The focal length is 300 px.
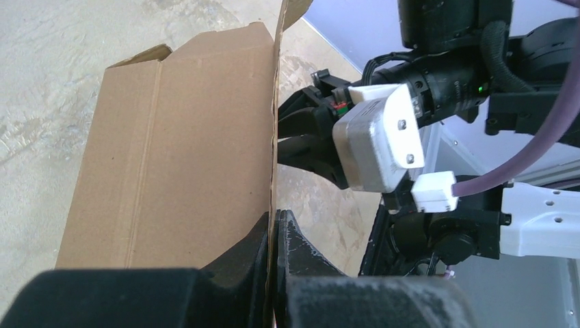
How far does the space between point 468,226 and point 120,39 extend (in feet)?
1.38

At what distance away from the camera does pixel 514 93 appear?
0.19 m

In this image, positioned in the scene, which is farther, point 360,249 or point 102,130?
point 360,249

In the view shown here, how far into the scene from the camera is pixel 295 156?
252 millimetres

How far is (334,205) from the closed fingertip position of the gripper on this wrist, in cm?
25.4

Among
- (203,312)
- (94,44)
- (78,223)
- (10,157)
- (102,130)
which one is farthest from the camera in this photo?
(94,44)

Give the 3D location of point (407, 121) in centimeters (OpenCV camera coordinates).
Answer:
(6.0, -2.3, 15.6)

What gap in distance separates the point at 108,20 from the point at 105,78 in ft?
0.44

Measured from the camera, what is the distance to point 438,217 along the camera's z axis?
1.098ft

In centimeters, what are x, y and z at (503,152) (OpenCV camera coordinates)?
(41.9, -2.6, 58.4)

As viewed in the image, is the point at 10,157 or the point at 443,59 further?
the point at 10,157

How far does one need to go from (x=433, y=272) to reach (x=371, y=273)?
0.293 feet

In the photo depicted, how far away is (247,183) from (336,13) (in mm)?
463

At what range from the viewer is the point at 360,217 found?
0.41 metres

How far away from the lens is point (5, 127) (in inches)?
9.46

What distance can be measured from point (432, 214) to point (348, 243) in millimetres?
111

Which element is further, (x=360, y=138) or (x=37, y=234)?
(x=37, y=234)

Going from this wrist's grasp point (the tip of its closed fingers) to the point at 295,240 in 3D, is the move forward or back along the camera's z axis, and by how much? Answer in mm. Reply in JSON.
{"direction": "back", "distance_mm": 42}

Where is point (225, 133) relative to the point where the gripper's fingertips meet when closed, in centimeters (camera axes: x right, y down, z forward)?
(-3.3, -4.3, 2.7)

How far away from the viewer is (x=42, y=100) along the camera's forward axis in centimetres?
26.0

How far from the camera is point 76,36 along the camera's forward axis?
29.3cm

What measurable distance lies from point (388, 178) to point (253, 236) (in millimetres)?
76

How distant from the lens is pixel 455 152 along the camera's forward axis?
0.59 metres

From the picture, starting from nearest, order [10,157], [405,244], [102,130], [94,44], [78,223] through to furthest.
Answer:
[78,223] < [102,130] < [10,157] < [94,44] < [405,244]

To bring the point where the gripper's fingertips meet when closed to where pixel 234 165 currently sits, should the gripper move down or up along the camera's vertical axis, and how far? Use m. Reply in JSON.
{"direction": "up", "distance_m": 0.024}

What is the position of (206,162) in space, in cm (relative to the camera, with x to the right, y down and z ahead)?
(-5.1, -0.2, 17.3)

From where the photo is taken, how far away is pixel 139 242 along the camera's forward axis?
0.563 feet
